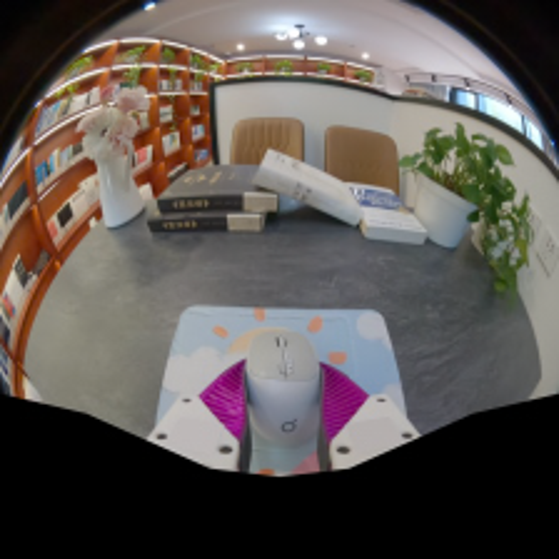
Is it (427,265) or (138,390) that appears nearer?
(138,390)

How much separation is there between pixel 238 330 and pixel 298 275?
0.12 metres

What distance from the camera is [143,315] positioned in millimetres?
250

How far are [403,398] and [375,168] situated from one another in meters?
1.01

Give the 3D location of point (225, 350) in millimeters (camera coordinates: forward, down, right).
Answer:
(223, 78, -59)

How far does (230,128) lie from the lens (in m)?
1.09

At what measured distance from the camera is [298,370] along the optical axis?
0.398ft

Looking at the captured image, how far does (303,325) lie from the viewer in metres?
0.25

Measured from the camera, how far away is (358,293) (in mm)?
284

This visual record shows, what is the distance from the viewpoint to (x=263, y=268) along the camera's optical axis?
31.6 centimetres

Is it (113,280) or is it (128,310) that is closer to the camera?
(128,310)

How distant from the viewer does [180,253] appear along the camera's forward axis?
0.34 m

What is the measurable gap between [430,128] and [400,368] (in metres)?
1.05

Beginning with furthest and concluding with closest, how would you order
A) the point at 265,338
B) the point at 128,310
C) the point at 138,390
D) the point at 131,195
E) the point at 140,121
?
the point at 140,121
the point at 131,195
the point at 128,310
the point at 138,390
the point at 265,338

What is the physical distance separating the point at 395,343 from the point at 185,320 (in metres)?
0.26

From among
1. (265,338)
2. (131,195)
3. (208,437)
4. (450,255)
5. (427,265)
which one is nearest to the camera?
(208,437)

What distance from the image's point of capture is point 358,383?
0.643 ft

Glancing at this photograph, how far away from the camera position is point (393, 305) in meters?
0.27

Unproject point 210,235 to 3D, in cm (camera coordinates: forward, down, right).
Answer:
(37.3, -7.7, -12.4)

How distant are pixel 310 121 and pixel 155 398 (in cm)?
140.4

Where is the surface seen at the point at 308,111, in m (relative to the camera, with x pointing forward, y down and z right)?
(0.992, -0.988, 0.166)

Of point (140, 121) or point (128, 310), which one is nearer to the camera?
point (128, 310)

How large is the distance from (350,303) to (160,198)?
0.38 meters
